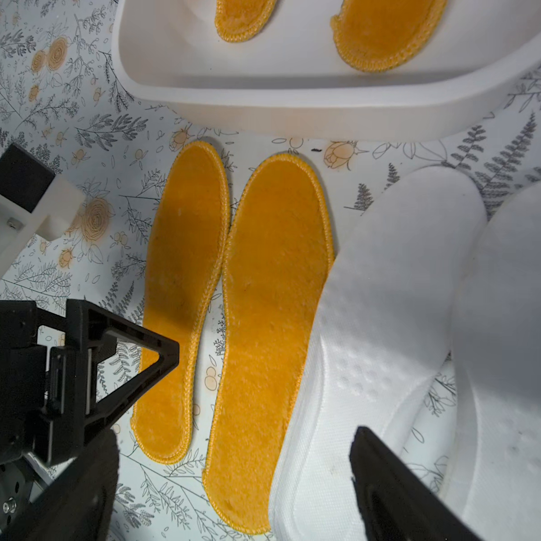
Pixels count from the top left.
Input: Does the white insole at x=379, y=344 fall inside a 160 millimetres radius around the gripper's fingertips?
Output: Yes.
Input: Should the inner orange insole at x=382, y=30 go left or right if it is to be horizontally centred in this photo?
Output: Left.
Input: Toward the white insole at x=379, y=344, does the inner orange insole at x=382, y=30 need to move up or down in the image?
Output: Down.
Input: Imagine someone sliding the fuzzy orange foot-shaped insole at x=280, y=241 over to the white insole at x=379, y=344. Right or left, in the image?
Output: Right.
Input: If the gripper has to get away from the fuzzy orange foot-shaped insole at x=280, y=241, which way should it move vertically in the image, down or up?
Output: Down.
